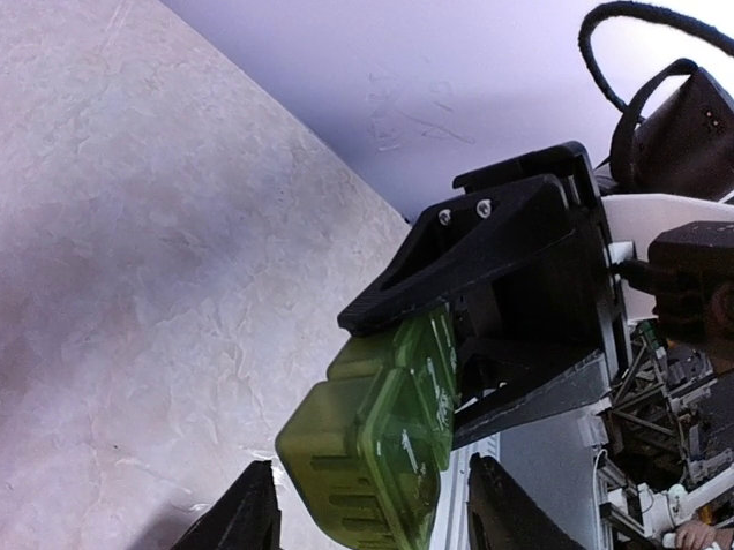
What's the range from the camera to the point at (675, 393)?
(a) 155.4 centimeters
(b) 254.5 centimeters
b
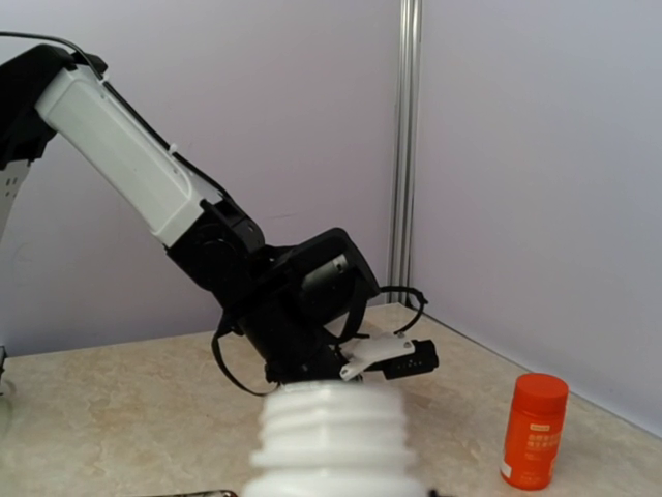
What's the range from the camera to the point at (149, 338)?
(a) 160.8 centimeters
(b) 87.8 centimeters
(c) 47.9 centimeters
b
